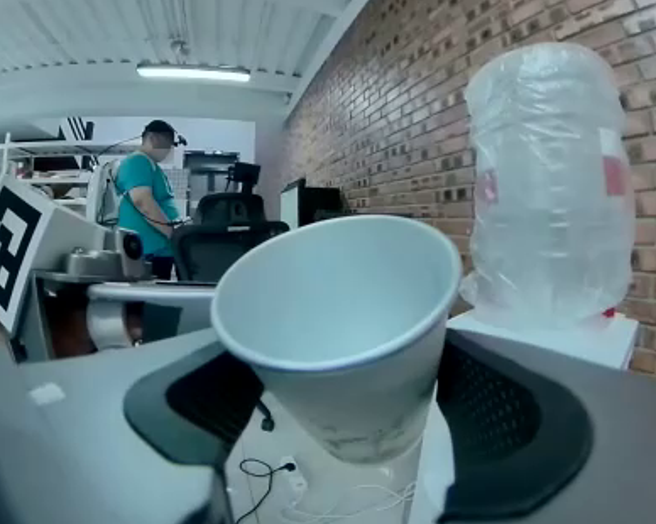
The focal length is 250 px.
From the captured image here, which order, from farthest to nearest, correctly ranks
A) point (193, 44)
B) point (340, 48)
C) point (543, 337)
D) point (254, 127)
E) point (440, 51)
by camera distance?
point (254, 127), point (193, 44), point (340, 48), point (440, 51), point (543, 337)

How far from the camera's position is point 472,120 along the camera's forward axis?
1.179 feet

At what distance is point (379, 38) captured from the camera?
3.428ft

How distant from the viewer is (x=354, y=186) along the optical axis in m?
1.53

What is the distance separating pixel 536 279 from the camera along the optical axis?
300 millimetres

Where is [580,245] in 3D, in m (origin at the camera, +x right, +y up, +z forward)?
(0.323, 0.003, 0.243)

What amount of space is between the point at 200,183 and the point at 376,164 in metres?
3.22

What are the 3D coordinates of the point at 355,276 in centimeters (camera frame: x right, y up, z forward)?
(1.0, -0.5, 9.5)

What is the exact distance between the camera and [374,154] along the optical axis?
1.27 meters

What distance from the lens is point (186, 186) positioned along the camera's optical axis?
3503 millimetres

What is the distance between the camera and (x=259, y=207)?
1.09 m

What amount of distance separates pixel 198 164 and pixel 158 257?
268.9cm

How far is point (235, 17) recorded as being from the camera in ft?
5.26

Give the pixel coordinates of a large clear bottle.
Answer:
[550,186]

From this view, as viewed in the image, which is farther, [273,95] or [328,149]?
[273,95]

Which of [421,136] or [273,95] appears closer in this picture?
[421,136]

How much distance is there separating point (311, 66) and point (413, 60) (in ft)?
5.60

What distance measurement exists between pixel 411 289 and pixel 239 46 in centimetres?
315.8

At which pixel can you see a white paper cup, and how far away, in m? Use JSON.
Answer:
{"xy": [342, 322], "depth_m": 0.100}
